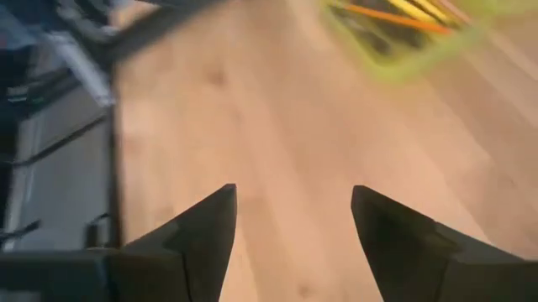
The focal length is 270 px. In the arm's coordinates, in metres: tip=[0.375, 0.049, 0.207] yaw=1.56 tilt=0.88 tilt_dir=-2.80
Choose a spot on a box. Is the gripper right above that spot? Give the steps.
Box: at (403, 33)
Going straight down, the gripper lands at: (357, 249)
Error right in the image: about 0.096 m
Error up in the image: about 0.264 m
Image right, in the arm's axes = (cos(yaw), sin(yaw)) = (cos(1.56), sin(1.56)) = (0.011, 1.000)
Image up, in the arm's axes = (-sin(yaw), cos(yaw)) = (-1.000, 0.011)
Move = error right * image right + error up * image up = 0.096 * (0.011, 1.000) + 0.264 * (-1.000, 0.011) = (-0.263, 0.099) m
New position = tip + move = (0.375, 0.049) + (-0.263, 0.099) = (0.112, 0.148) m
Distance to move = sqrt((-0.263)^2 + 0.099^2) = 0.281 m
Lined up (within 0.02 m)? 0.281 >= 0.02, so no
